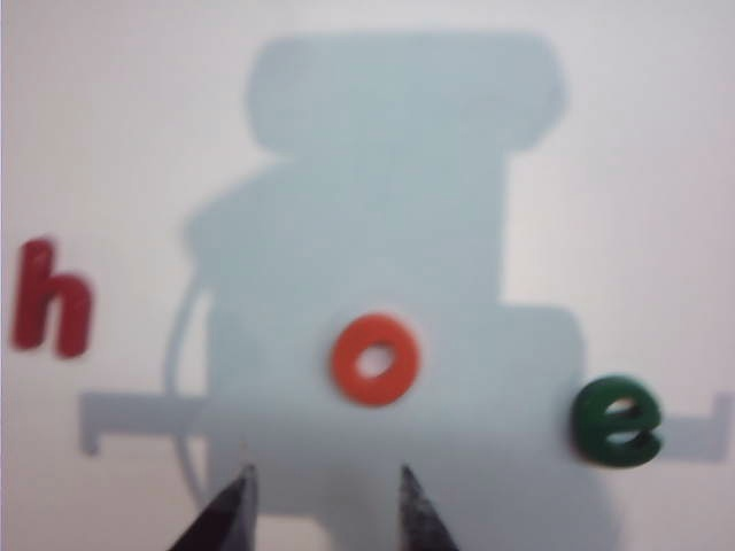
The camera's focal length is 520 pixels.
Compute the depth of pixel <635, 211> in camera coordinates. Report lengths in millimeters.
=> 139 millimeters from the camera.
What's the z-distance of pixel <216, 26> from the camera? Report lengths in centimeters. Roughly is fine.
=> 14 centimeters.
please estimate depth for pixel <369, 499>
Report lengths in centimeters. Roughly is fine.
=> I'd say 15 centimeters.
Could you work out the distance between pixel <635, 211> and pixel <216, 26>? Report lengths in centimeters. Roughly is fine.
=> Somewhere around 12 centimeters.
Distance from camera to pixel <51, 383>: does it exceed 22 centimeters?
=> No
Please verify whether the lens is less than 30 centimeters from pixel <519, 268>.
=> Yes
